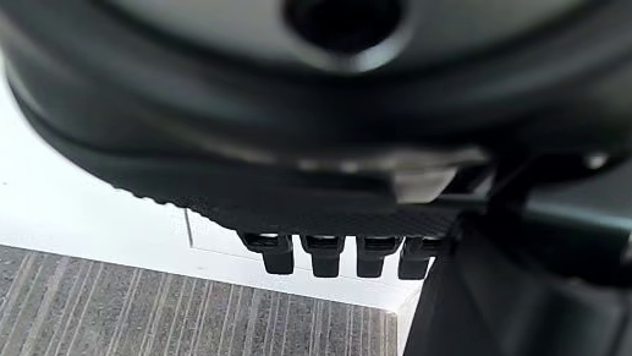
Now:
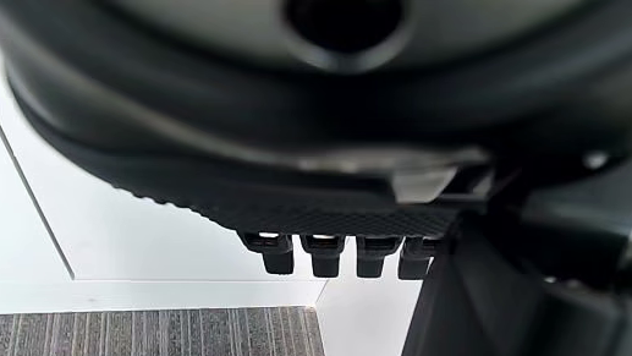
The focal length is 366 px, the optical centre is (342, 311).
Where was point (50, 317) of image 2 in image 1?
[164, 276]
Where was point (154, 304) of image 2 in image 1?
[251, 281]
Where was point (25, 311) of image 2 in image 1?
[144, 266]
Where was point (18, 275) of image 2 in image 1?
[147, 235]
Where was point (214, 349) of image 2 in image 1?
[295, 334]
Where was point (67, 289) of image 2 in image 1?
[183, 254]
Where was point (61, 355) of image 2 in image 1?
[167, 311]
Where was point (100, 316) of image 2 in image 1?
[205, 283]
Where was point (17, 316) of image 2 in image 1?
[138, 269]
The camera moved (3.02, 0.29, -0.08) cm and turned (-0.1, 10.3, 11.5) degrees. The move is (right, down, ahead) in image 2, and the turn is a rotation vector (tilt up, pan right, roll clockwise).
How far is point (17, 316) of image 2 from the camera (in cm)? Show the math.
In image 1: (138, 269)
Lens distortion: small
With the camera's turn undone = (138, 269) rotated by (0.1, -10.3, -11.5) degrees = (36, 317)
Shift in x = 36 − 17 = 19 px
Pixels from centre = 36 − 342 = -306 px
Depth = (focal length × move right − pixels from centre × move ahead) ÷ shift = (366 × 3.02 − (-306) × (-0.08)) ÷ 19 = (1105.32 − 24.48) ÷ 19 = 1080.84 ÷ 19 = 56.9 cm
